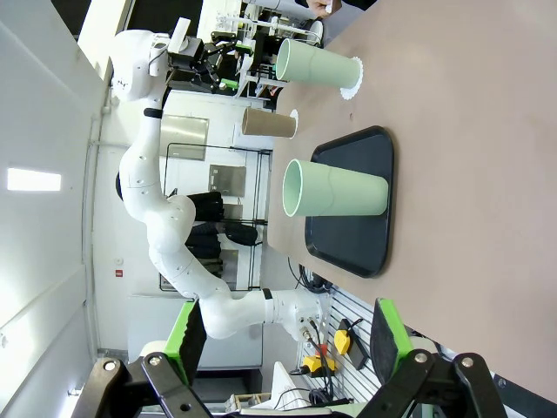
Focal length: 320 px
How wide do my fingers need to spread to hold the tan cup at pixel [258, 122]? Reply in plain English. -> That'd be about 70 millimeters.
